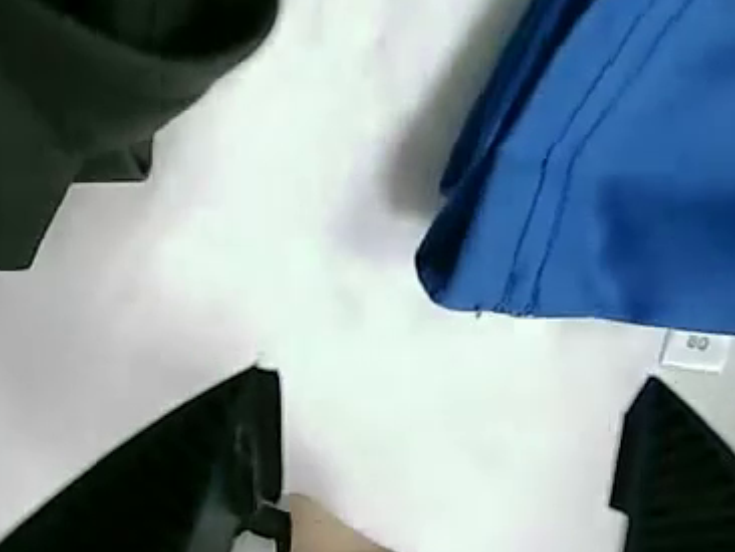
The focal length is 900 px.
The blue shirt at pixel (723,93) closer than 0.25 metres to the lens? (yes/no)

Yes

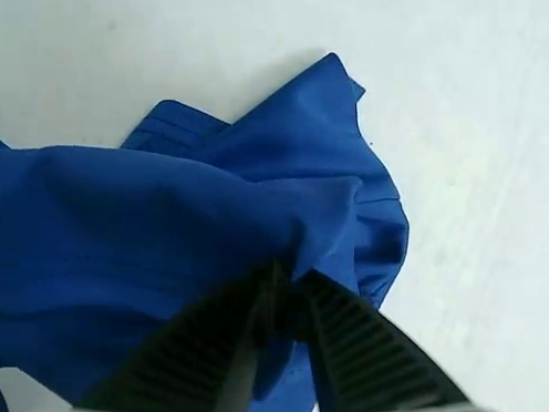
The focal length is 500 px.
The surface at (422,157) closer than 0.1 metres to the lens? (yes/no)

No

